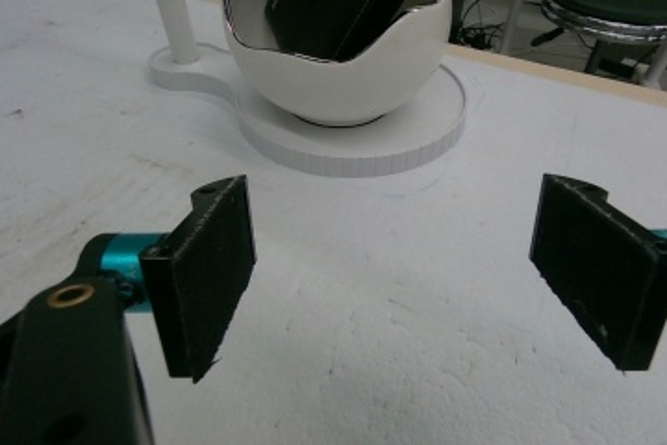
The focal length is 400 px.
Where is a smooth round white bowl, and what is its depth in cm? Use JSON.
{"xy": [336, 93], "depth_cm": 21.6}
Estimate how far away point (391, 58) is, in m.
0.20
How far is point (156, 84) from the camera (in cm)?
32.0
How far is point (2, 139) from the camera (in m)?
0.27
